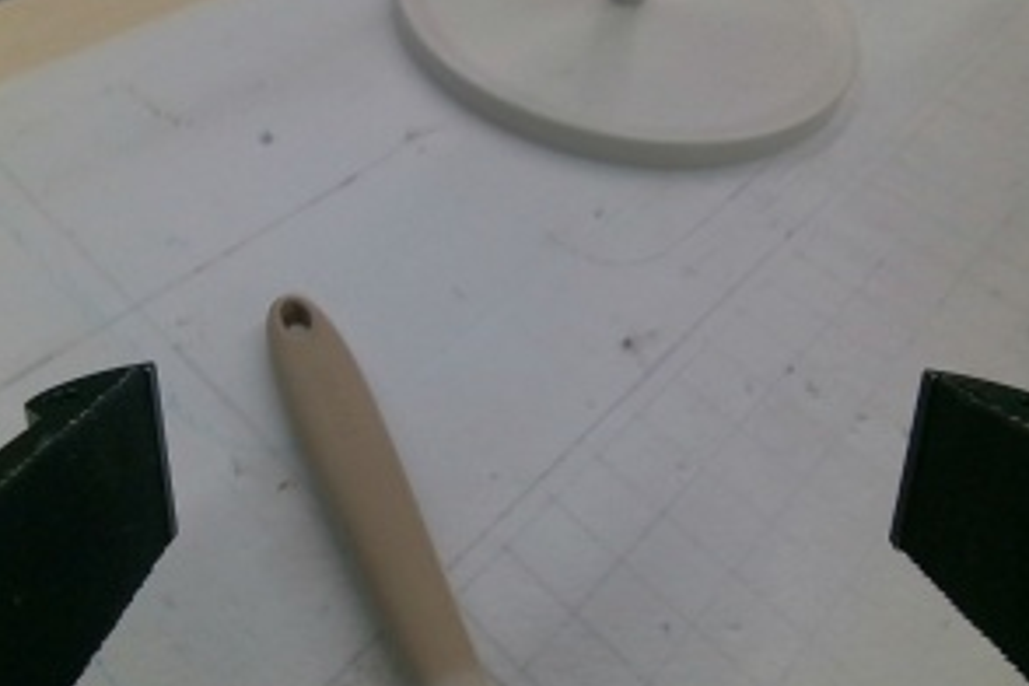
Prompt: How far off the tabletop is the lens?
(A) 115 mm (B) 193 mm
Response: B

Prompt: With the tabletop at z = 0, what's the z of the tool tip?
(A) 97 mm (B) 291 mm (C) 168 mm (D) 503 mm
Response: A

